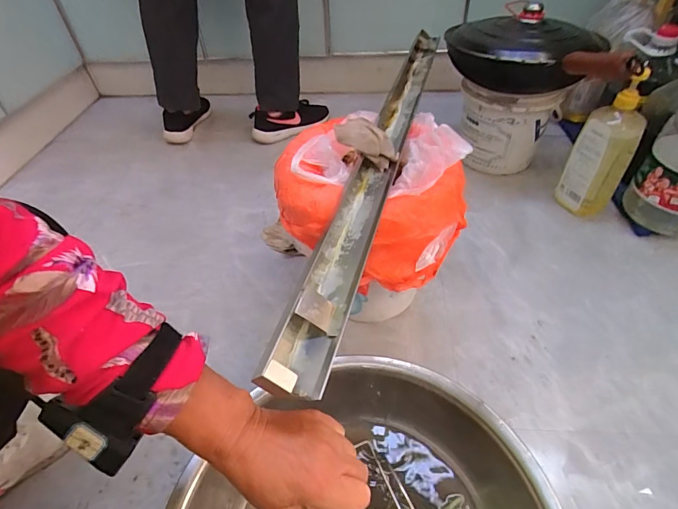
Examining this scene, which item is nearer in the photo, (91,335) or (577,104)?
(91,335)

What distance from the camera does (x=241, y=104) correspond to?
1326 millimetres

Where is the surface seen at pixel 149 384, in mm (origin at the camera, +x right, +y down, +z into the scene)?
(-131, 90, 272)

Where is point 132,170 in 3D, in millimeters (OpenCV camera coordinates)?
(-550, -225, 1043)

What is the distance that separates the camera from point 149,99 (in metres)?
1.295

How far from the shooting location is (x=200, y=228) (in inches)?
33.96

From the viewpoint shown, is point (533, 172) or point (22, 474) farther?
point (533, 172)

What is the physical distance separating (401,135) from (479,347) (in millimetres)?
354

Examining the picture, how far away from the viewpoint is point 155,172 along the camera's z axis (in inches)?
40.44

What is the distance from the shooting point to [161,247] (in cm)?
83.1

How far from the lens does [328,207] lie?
1.527 feet

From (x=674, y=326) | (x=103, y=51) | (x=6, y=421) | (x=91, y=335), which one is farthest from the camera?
(x=103, y=51)

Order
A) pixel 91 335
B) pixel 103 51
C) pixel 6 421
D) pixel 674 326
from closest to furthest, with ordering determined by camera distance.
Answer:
1. pixel 91 335
2. pixel 6 421
3. pixel 674 326
4. pixel 103 51

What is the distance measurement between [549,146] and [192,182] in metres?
0.921

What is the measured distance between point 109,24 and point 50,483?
4.085 feet

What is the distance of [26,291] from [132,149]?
3.366 ft

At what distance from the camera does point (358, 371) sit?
0.496m

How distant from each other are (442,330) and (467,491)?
24.6cm

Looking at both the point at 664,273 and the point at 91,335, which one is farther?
the point at 664,273

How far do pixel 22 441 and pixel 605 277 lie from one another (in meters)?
0.929

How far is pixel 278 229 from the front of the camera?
2.711 feet

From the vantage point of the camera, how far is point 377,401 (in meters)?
0.501

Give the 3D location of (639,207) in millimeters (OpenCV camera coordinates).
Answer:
(602, -94, 785)
